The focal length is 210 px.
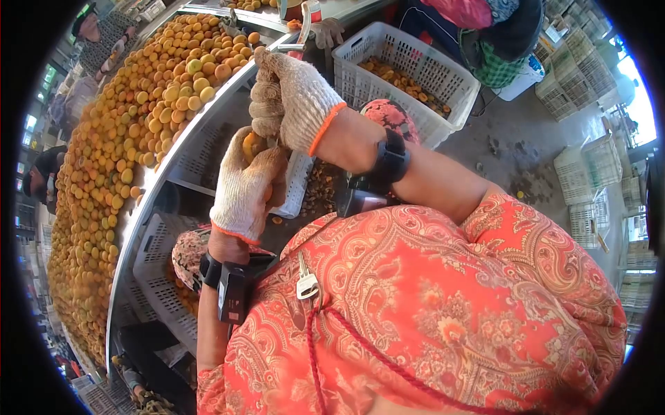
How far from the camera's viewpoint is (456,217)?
213mm

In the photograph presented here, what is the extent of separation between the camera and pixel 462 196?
0.683 ft

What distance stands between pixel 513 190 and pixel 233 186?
1245 mm

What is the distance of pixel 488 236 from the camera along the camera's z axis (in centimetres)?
16.5

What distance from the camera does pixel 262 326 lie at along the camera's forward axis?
0.522 feet

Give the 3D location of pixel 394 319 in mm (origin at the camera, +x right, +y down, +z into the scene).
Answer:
(35, 74, 119)

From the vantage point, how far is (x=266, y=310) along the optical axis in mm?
173

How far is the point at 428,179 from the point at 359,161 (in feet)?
0.24

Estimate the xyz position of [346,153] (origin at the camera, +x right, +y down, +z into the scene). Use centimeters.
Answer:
(0.7, -4.8, 19.9)

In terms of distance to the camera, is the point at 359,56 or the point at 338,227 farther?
the point at 359,56

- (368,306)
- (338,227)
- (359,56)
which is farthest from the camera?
(359,56)

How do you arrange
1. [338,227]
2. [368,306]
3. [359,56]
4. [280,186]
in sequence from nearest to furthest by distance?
[368,306]
[338,227]
[280,186]
[359,56]

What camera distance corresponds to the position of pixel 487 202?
198 millimetres

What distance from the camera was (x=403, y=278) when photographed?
0.14m

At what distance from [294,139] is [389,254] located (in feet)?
0.44

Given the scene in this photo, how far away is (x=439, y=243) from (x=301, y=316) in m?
0.13

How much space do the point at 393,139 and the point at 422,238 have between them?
0.317 ft

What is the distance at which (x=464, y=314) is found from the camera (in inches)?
3.83

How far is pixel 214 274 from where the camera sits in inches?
7.87

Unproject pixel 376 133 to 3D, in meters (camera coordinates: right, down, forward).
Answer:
(0.035, -0.067, 0.191)

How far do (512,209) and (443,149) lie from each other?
2.697ft

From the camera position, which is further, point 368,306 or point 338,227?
point 338,227
